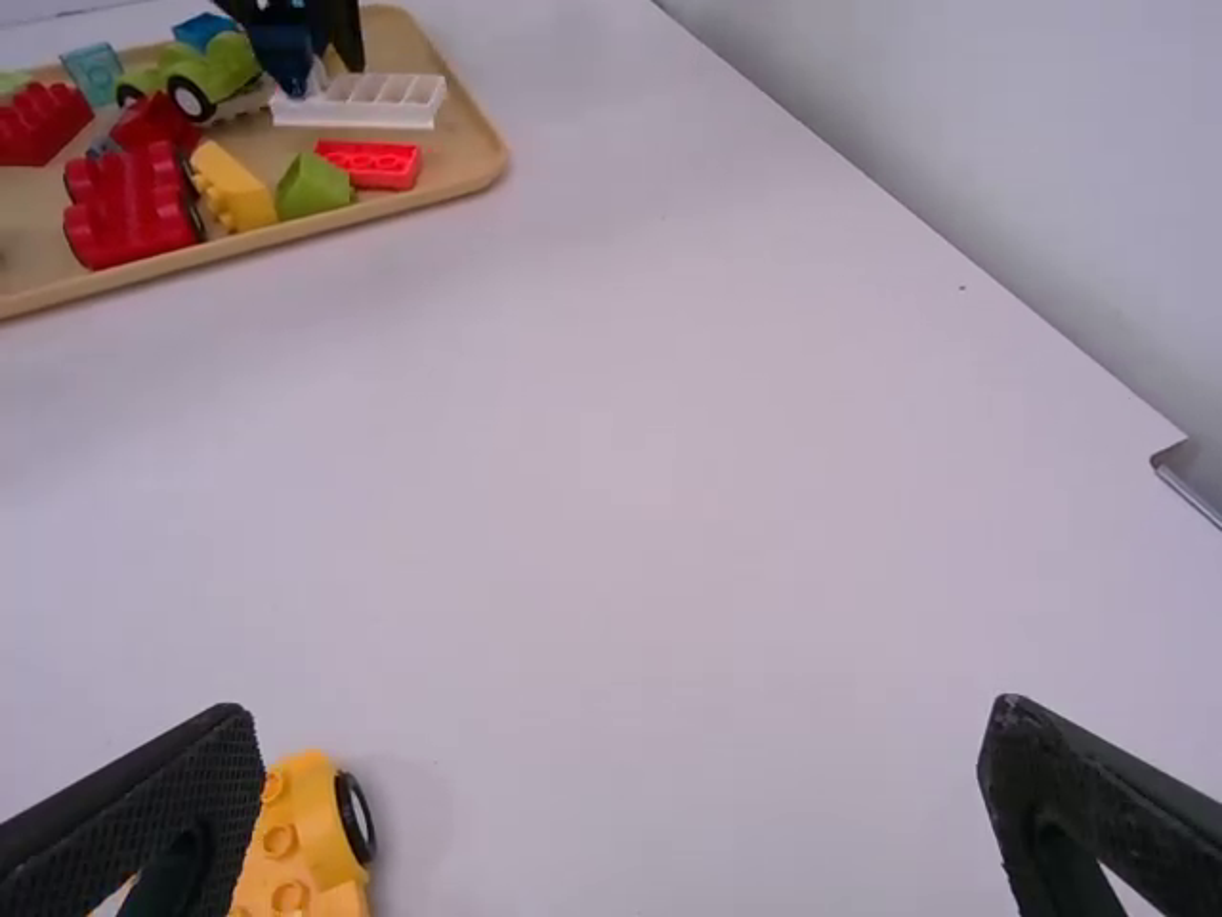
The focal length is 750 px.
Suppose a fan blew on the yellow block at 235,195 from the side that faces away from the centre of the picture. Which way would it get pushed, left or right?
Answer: right
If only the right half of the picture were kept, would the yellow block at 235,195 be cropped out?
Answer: yes
